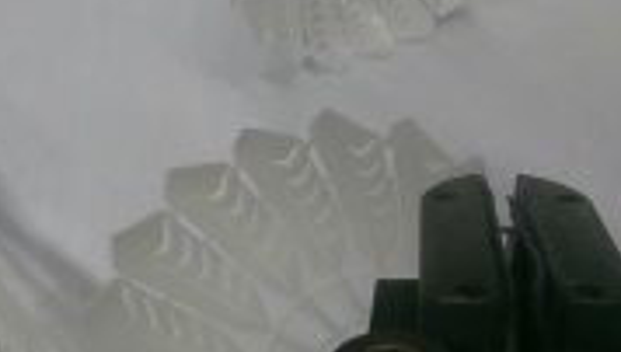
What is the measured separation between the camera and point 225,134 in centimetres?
20.2

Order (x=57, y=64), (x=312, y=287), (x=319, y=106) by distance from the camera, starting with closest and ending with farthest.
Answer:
(x=312, y=287)
(x=319, y=106)
(x=57, y=64)

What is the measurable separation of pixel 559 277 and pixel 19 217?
0.525 feet

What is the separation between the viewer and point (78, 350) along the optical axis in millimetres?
185

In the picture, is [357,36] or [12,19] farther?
[12,19]

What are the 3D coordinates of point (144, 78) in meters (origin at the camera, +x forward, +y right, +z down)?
(0.215, -0.043, -0.026)

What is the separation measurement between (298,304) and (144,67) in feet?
0.269

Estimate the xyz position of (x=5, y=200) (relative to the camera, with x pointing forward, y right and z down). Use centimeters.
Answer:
(20.8, -7.6, 0.7)

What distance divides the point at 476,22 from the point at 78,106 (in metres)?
0.108

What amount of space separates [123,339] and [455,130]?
0.093m

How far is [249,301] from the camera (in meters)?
0.179

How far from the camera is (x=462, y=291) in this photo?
0.266 feet

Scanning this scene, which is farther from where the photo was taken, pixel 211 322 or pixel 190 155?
pixel 190 155

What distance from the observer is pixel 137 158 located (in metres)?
0.205

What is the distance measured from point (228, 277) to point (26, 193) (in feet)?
0.204

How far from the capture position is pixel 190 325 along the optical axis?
0.178m

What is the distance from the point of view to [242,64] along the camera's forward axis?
21.1cm

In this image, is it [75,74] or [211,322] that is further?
[75,74]

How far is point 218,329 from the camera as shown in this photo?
17.8 centimetres

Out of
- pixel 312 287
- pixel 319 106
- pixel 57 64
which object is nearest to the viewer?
pixel 312 287

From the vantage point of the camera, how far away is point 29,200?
20.7cm

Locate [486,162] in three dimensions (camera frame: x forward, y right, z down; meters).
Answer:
(0.184, 0.044, -0.003)
